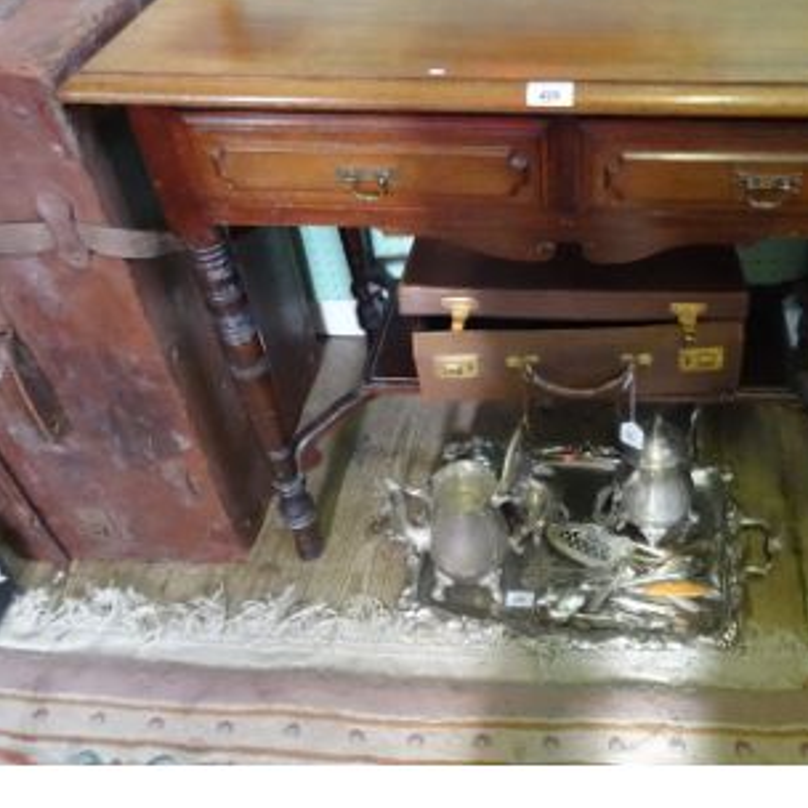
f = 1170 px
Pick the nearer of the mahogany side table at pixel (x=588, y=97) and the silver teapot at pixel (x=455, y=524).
The mahogany side table
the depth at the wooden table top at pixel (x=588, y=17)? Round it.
1.1 m
